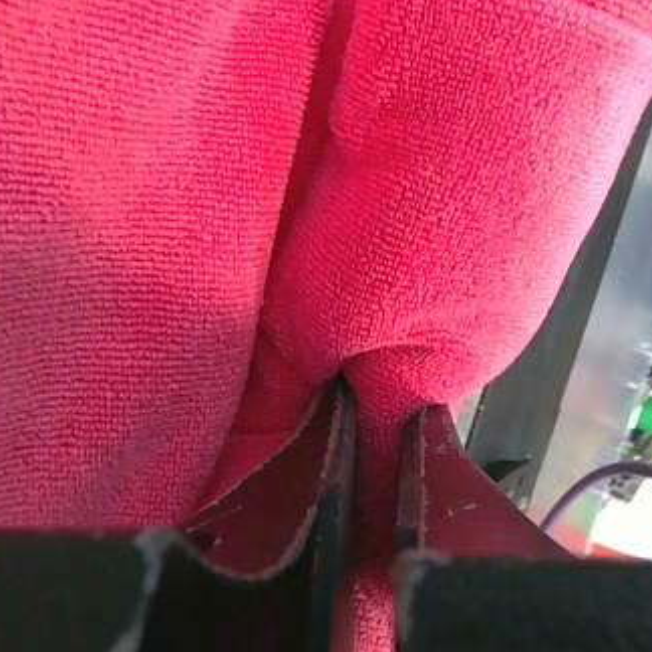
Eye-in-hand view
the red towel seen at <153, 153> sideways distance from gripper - Left 3.0 centimetres.
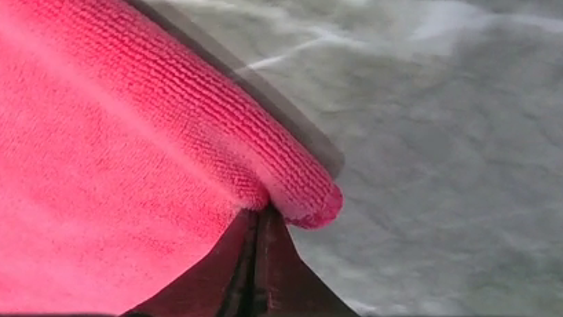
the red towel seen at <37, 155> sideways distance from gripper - Left 5.9 centimetres.
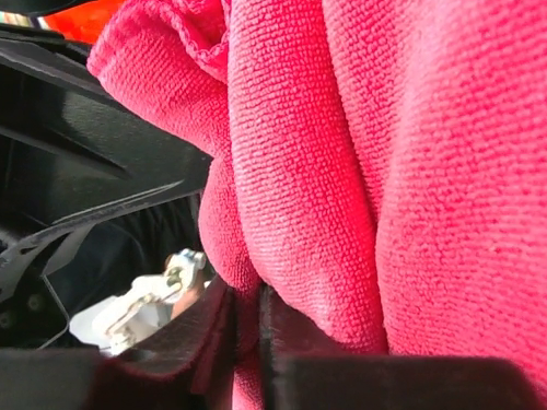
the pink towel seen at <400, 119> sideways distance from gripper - Right 3.1 centimetres.
